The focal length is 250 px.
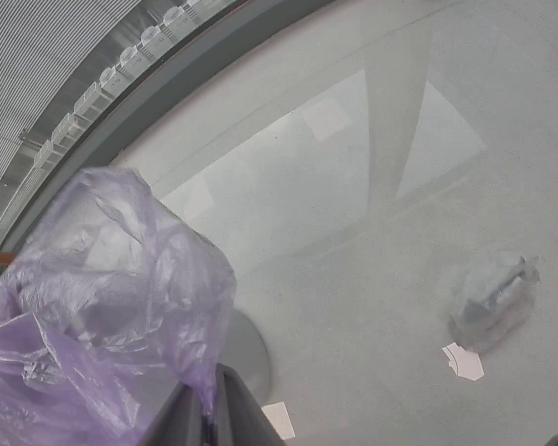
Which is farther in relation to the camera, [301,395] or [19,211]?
[19,211]

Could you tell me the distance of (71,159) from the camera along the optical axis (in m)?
0.45

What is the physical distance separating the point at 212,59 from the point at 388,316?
0.47 meters

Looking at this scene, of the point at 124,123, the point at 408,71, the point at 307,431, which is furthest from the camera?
the point at 124,123

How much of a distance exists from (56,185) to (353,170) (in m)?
0.64

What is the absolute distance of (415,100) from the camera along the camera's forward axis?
30.3 cm

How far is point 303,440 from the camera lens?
24.2cm

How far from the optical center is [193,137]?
1.316 feet

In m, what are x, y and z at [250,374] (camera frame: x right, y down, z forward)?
(-0.027, 0.186, 0.280)

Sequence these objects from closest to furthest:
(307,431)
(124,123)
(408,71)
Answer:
(307,431)
(408,71)
(124,123)

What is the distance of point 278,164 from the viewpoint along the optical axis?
341 millimetres

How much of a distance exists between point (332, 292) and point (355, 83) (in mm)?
276

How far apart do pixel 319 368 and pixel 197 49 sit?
1.699 ft

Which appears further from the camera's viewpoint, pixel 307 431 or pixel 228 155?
pixel 228 155

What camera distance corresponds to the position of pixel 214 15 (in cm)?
38.9

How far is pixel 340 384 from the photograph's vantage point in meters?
0.25

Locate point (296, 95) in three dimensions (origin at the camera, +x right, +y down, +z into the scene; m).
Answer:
(0.031, -0.184, 0.358)

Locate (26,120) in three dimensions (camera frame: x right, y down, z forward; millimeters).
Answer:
(-530, -246, 355)

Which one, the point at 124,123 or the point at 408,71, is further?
the point at 124,123

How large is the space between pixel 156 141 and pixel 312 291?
0.38 metres

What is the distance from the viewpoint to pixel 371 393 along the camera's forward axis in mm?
241

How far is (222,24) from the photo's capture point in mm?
380

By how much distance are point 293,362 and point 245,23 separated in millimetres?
505
